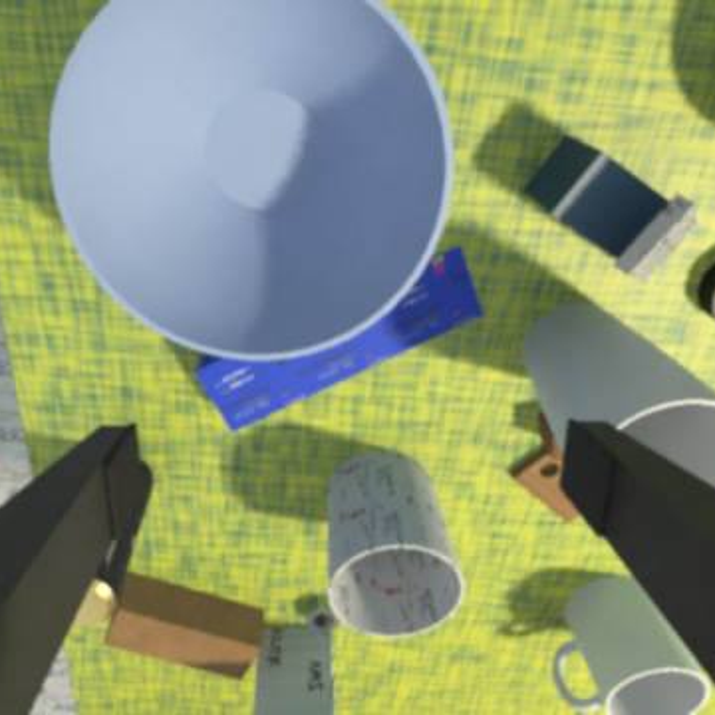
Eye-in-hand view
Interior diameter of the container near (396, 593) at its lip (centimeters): 9.4 centimeters
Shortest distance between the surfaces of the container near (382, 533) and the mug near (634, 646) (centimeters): 19.0 centimeters
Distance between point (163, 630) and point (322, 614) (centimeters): 15.8 centimeters
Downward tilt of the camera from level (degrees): 60 deg
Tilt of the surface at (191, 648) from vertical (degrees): 90 deg
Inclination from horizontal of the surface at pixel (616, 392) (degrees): 87 deg
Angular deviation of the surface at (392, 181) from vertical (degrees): 34 deg
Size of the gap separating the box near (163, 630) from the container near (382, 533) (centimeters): 14.0 centimeters
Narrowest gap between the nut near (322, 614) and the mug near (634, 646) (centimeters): 21.2 centimeters
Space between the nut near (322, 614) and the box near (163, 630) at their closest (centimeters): 4.1 centimeters
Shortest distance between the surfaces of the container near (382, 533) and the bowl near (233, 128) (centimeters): 15.4 centimeters
